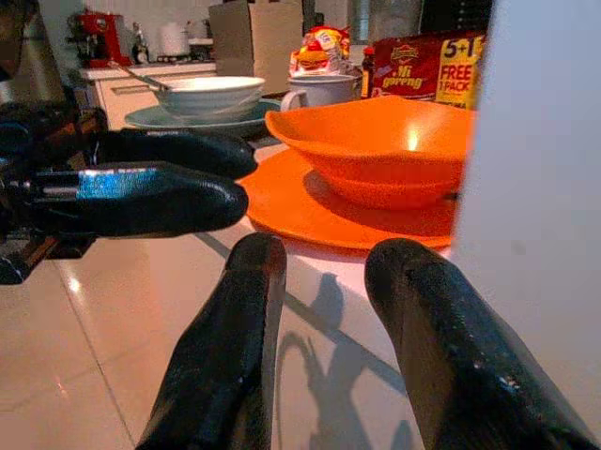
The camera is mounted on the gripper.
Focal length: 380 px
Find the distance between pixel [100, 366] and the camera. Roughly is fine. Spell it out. one thousand eighty-three millimetres
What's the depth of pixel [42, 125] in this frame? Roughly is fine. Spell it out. one hundred thirty millimetres
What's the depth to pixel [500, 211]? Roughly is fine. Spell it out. one hundred eleven millimetres
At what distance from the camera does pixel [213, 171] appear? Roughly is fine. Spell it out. one hundred seventy-seven millimetres
